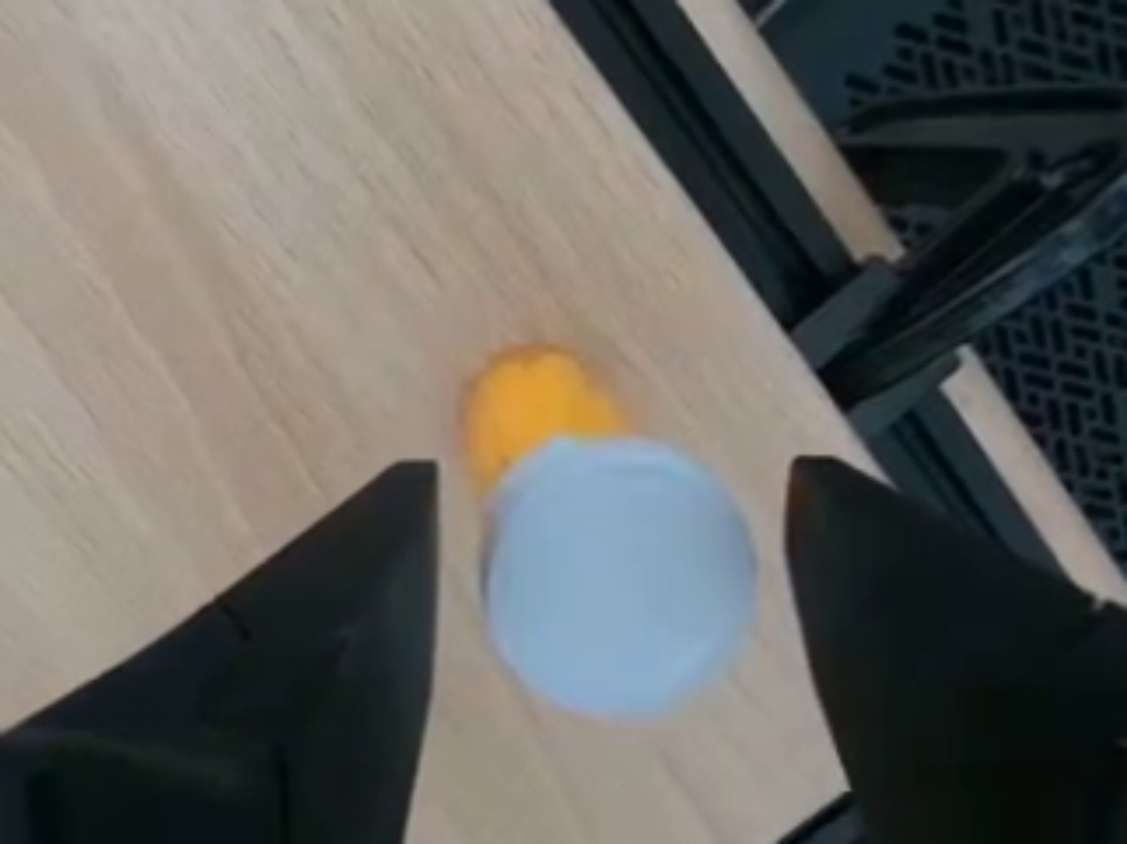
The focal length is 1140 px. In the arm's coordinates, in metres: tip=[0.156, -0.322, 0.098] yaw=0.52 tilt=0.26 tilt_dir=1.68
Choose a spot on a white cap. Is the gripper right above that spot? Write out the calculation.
White cap: at (617, 572)
Spot straight below the gripper: (612, 500)
Offset right in the image ≈ 0.000 m
Offset up in the image ≈ -0.006 m
Image right, in the arm's axes = (cos(yaw), sin(yaw)) = (cos(0.52), sin(0.52)) = (0.868, 0.497)
Image up, in the arm's axes = (-sin(yaw), cos(yaw)) = (-0.497, 0.868)
Move = offset right * image right + offset up * image up = 0.000 * (0.868, 0.497) + (-0.006) * (-0.497, 0.868) = (0.003, -0.005) m
New position = tip + move = (0.156, -0.322) + (0.003, -0.005) = (0.159, -0.327) m
Distance to move = sqrt(0.003^2 + (-0.005)^2) = 0.006 m
Lined up (within 0.02 m)? 0.006 < 0.02, so yes
